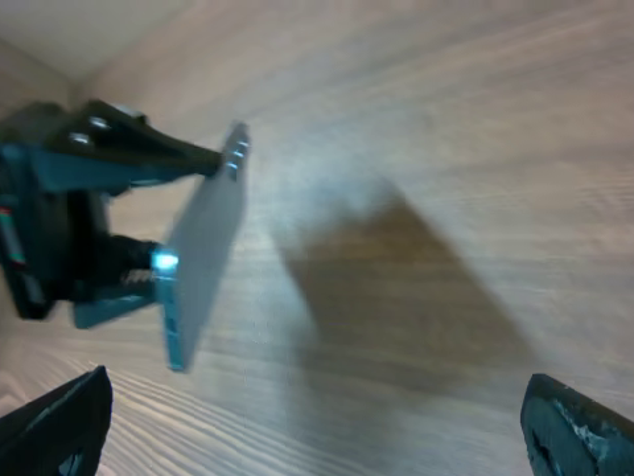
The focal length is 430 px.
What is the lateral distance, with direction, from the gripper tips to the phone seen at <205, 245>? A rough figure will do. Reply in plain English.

The left/right displacement of the phone seen at <205, 245> relative to the tool tip is 5 centimeters left.

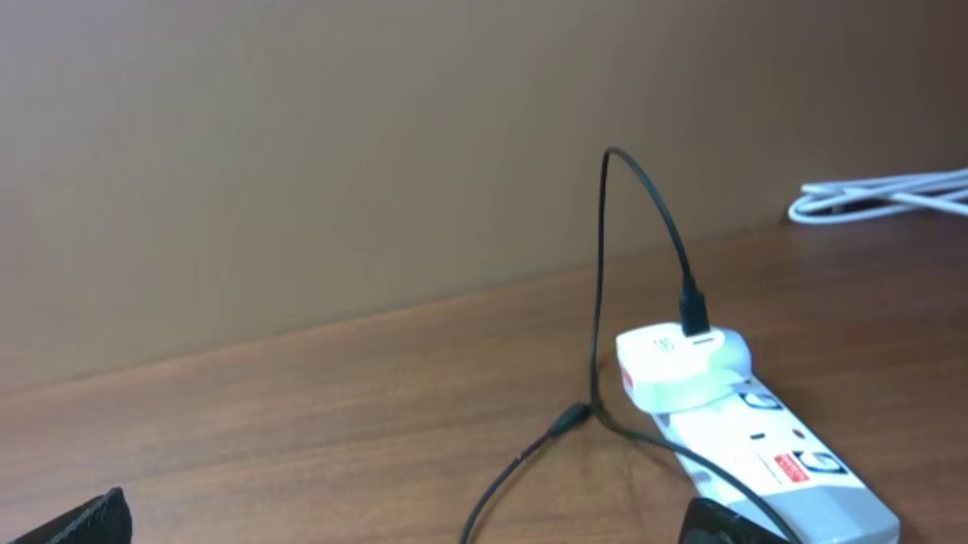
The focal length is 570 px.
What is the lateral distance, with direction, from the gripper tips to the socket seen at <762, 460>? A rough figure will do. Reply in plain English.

The left/right displacement of the socket seen at <762, 460> relative to the tool tip is 18 centimeters right.

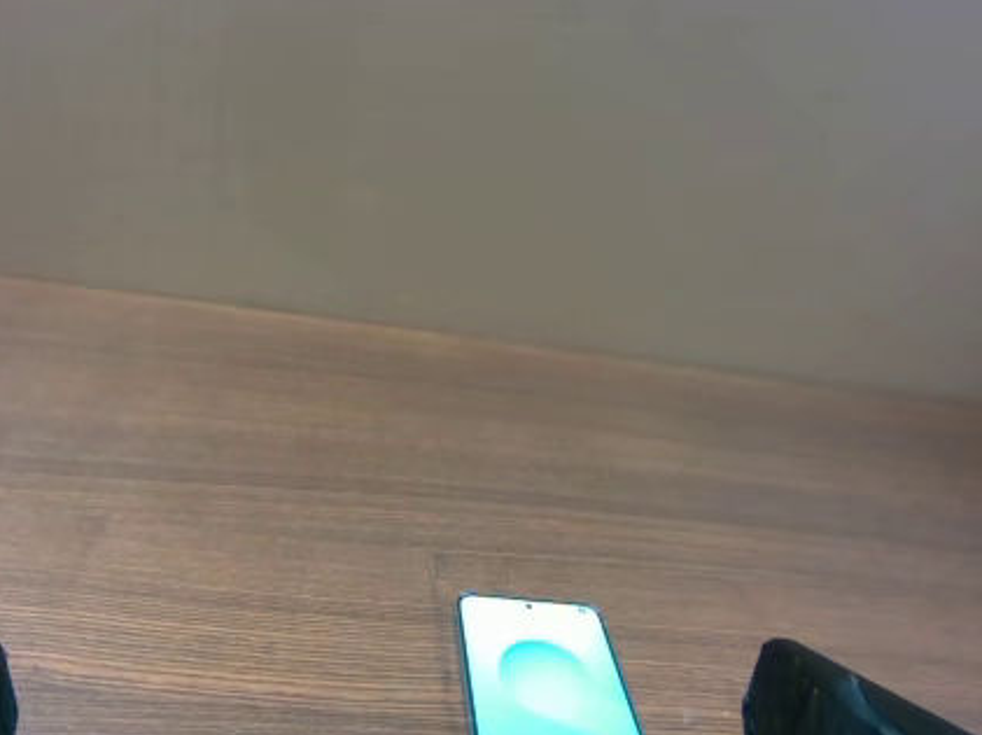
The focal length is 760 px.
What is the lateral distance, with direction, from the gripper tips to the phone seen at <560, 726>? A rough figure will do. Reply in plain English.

The left/right displacement of the phone seen at <560, 726> relative to the tool tip is 7 centimeters right.

